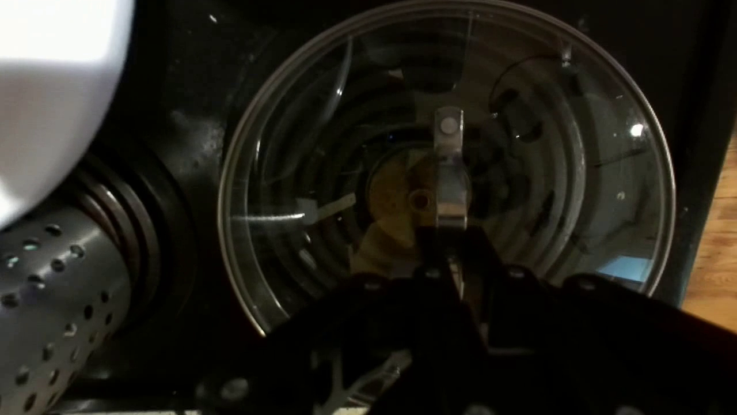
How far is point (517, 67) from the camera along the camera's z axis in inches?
8.36

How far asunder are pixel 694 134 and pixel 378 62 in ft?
0.599

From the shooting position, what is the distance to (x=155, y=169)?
0.816 ft

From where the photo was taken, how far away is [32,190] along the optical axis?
0.130 metres

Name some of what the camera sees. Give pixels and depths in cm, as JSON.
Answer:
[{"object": "metal strap handle", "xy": [449, 173], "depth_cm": 16.7}, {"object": "lid", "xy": [322, 190], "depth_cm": 24.3}]

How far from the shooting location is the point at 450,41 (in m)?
0.209

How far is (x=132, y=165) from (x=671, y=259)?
0.334m

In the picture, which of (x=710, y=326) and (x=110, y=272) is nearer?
(x=710, y=326)

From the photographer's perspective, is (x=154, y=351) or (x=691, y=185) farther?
(x=154, y=351)

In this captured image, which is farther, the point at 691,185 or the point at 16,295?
the point at 691,185

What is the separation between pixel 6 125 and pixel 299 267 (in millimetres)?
157

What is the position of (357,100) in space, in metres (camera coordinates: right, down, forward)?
(-0.007, -0.058, 0.225)

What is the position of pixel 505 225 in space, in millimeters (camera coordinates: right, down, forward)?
(79, 10, 249)

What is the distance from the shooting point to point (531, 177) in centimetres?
23.8

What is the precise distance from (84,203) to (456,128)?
8.53 inches

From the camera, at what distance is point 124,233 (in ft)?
0.833

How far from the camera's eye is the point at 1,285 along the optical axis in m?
0.184

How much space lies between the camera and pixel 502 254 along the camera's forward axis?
25.3 cm
